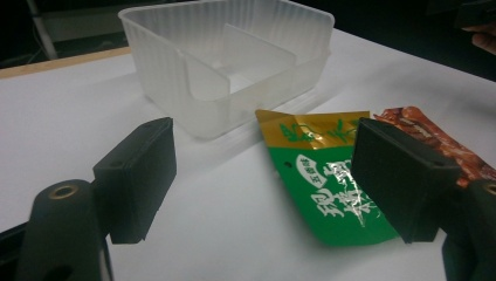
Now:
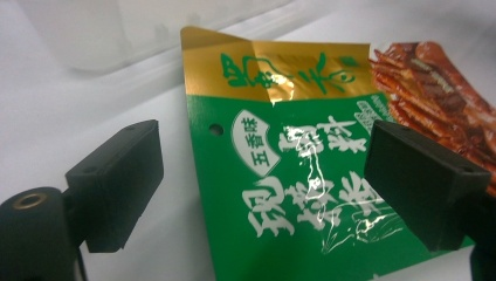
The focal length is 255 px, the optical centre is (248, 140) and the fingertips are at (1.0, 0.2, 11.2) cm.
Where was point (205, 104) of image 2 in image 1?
[278, 151]
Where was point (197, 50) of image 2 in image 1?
[267, 122]
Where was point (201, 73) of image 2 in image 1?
[272, 134]
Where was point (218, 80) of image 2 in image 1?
[281, 138]
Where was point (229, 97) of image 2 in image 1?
[290, 147]
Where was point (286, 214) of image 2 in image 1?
[337, 207]
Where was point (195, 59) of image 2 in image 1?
[267, 127]
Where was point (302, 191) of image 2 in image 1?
[343, 196]
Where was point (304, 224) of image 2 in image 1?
[349, 212]
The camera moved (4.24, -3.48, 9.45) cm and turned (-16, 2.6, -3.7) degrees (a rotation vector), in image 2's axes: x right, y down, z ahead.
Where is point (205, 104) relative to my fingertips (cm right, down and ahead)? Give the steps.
In image 1: (278, 151)
Lens distortion: small
Without the rotation = (278, 151) rotated by (16, -2.6, 3.7) degrees = (268, 80)
Disparity in x = 268 - 205 = 63 px
Pixels from centre = 268 - 248 = 20 px
Depth = (focal length × move right - pixels from centre × move ahead) / disparity = (255 × 4.24 - 20 × 9.45) / 63 = (1081.2 - 189) / 63 = 892.2 / 63 = 14.2 cm
Right of the camera = (x - centre x) × depth / focal length = (205 - 248) × 14.2 / 255 = -2.4 cm
Down from the camera = (y - centre y) × depth / focal length = (104 - 140) × 14.2 / 255 = -2.0 cm
Offset = (right, down, depth) - fingertips = (-2.4, -2.0, 14.2) - (1.0, 0.2, 11.2) = (-3.4, -2.2, 3.0) cm
Between the fingers? no
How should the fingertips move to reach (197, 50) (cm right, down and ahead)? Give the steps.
In image 1: (267, 122)
Lens distortion: small
Without the rotation = (267, 122) rotated by (16, -2.6, 3.7) degrees = (260, 48)
Disparity in x = 260 - 197 = 63 px
Pixels from centre = 260 - 248 = 12 px
Depth = (focal length × move right - pixels from centre × move ahead) / disparity = (255 × 4.24 - 12 × 9.45) / 63 = (1081.2 - 113.4) / 63 = 967.8 / 63 = 15.4 cm
Right of the camera = (x - centre x) × depth / focal length = (197 - 248) × 15.4 / 255 = -3.1 cm
Down from the camera = (y - centre y) × depth / focal length = (50 - 140) × 15.4 / 255 = -5.4 cm
Offset = (right, down, depth) - fingertips = (-3.1, -5.4, 15.4) - (1.0, 0.2, 11.2) = (-4.1, -5.6, 4.2) cm
Between the fingers? no
